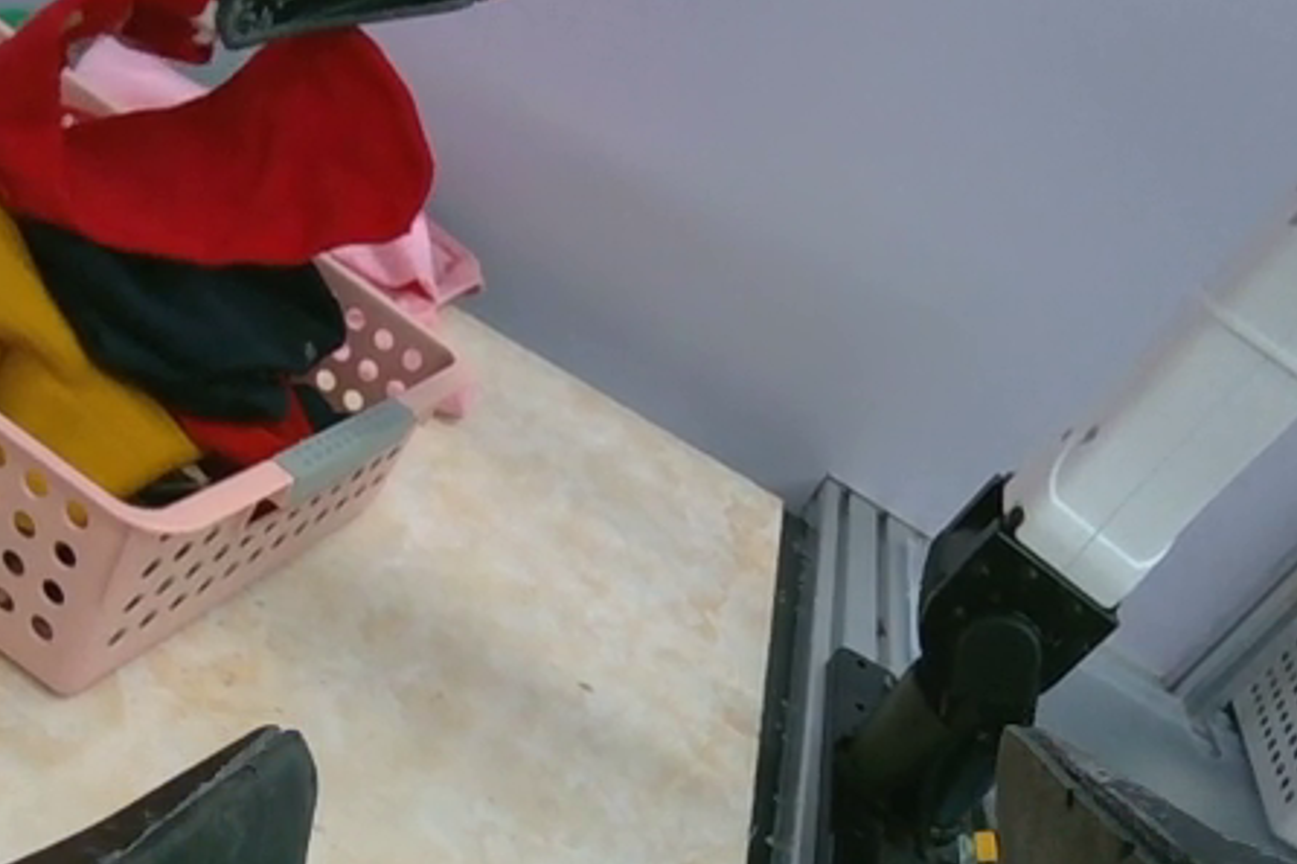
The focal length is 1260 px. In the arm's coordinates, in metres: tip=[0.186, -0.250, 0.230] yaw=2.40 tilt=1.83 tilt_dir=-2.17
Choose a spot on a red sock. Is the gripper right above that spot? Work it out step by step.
Red sock: pixel (271, 173)
Spot straight below the gripper: below the picture
Gap right in the picture ≈ -0.107 m
Gap up in the picture ≈ 0.302 m
Picture right, in the arm's axes = (cos(yaw), sin(yaw)) = (cos(2.40), sin(2.40)) = (-0.737, 0.675)
Picture up, in the arm's axes = (-sin(yaw), cos(yaw)) = (-0.675, -0.737)
Move = gap right × picture right + gap up × picture up = -0.107 × (-0.737, 0.675) + 0.302 × (-0.675, -0.737) = (-0.125, -0.295) m
Goal = tip + move = (0.186, -0.250) + (-0.125, -0.295) = (0.061, -0.545) m
Distance to move = √((-0.125)² + (-0.295)²) = 0.320 m
Lined up (within 0.02 m)? 0.320 ≥ 0.02, so no
